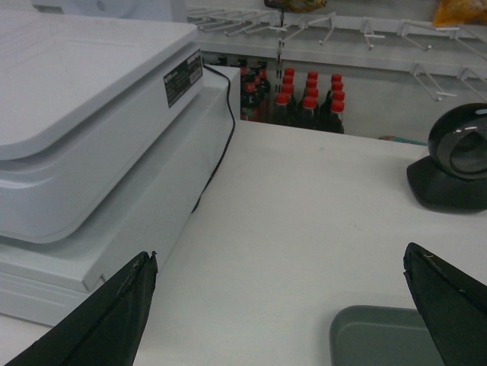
[INFO] viewer distance to the silver tray located at <377, 339>: 27.5 cm.
[INFO] lateral and vertical gripper move to the silver tray located at <377, 339>: 10.9 cm right, then 18.8 cm down.
